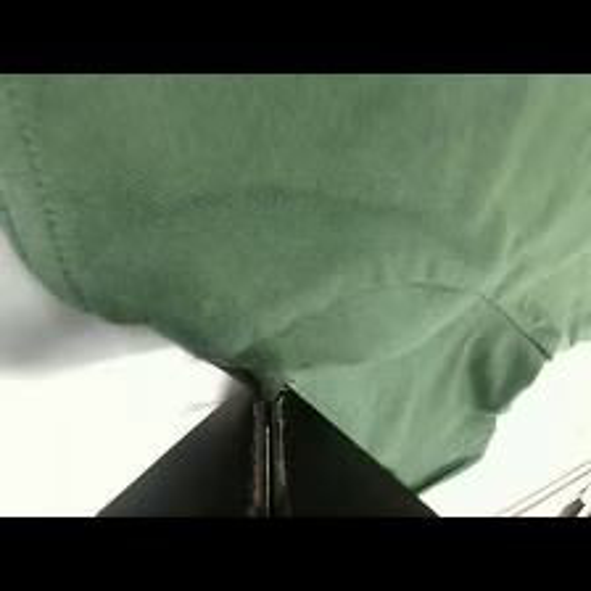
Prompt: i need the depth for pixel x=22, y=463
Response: The depth is 6.1 inches.

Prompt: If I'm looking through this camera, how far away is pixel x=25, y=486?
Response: Somewhere near 6.2 inches.

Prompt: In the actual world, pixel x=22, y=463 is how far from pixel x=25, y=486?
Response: Somewhere around 0.3 inches.

